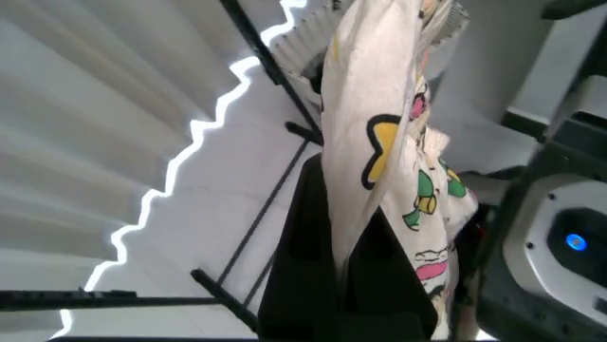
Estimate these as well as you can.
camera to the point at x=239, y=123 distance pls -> About 132.0 cm.
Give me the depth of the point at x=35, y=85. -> About 74.1 cm.
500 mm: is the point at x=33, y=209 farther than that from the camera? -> Yes.
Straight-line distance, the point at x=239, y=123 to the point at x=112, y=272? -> About 76.1 cm.
